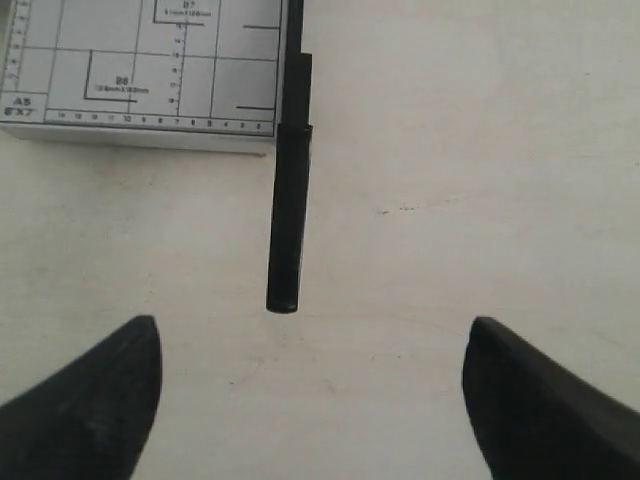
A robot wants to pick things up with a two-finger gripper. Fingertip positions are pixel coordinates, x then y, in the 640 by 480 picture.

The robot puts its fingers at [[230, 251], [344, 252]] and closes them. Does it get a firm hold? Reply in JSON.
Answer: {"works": true}

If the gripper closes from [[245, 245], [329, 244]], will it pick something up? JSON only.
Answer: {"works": true}

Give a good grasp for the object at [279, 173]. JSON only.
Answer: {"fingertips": [[252, 199], [329, 206]]}

